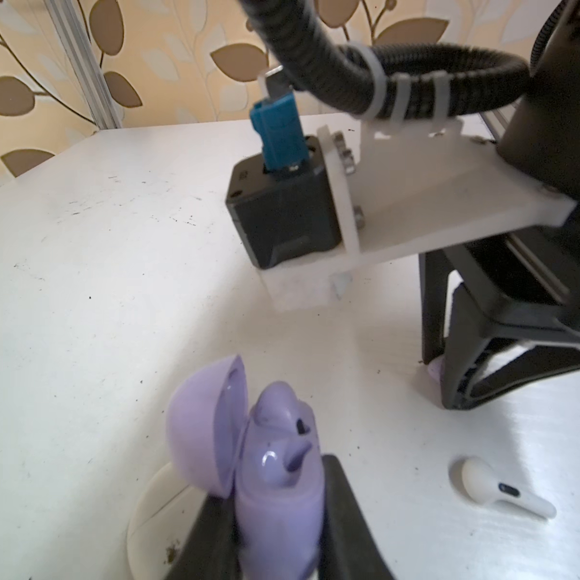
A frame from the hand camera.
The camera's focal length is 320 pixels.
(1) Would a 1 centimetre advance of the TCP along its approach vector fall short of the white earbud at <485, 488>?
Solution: Yes
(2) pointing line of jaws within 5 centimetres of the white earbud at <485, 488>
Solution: No
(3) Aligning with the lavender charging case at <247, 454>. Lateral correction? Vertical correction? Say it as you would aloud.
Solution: One centimetre left; one centimetre up
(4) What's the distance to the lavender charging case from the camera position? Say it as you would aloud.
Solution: Nine centimetres
